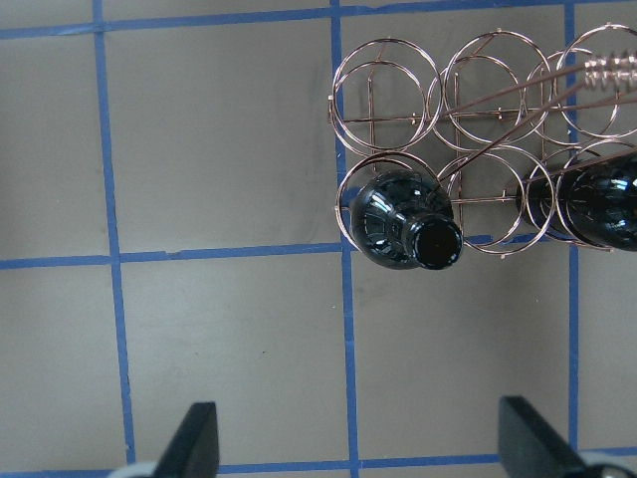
Give me the range from the camera to the spot at pixel column 1, row 415. Give it in cm. Roughly is fine. Number only.
50
When you look at this photo, can you tell me which of the two, the spot at pixel column 620, row 69 or the spot at pixel column 383, row 260, is positioned farther away from the camera that took it?
spot at pixel column 383, row 260
what depth is the spot at pixel column 142, row 338 at
Give it in cm. Roughly is fine. Number only.
50
What's the range from the camera to the spot at pixel column 222, row 131? Give it in cm. Roughly is fine. Number only.
48
